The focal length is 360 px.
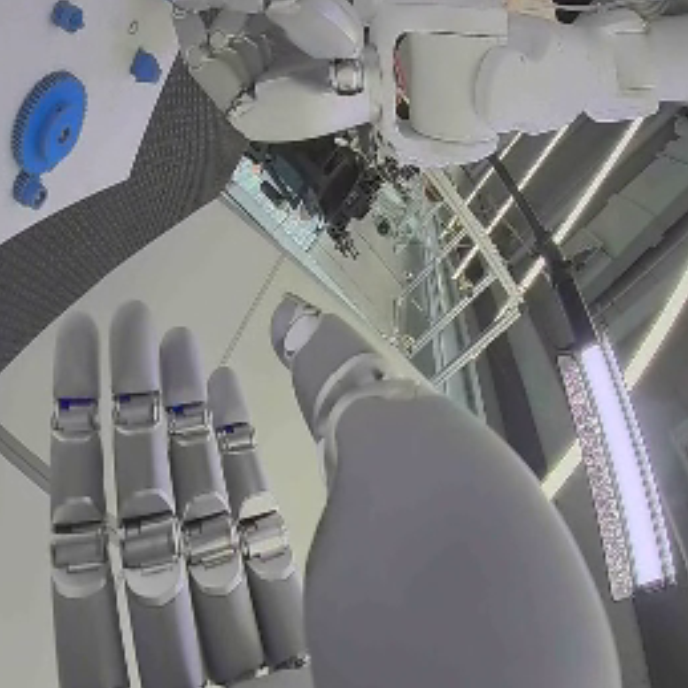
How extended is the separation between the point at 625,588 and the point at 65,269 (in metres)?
0.81

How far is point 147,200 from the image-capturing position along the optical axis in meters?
0.44

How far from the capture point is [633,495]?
1.410 ft

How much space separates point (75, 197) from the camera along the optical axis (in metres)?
0.28

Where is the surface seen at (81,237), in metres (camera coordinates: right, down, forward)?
(-0.280, -0.108, 0.328)

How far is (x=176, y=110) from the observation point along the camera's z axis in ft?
1.19

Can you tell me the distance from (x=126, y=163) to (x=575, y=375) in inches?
27.88

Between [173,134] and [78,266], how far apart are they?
168 millimetres

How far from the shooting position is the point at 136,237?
18.87 inches

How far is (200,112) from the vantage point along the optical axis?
1.377 feet

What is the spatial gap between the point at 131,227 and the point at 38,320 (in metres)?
0.17

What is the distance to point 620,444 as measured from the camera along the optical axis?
0.47 m

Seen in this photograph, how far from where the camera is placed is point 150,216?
482 mm

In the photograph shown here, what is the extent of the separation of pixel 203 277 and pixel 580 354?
118.6cm

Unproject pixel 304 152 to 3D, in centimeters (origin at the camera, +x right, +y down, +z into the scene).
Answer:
(-19.4, -79.5, 178.7)

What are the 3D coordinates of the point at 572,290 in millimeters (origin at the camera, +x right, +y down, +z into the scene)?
(438, -102, 623)

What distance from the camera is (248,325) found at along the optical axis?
133.1 centimetres

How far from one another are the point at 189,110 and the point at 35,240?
0.22 m
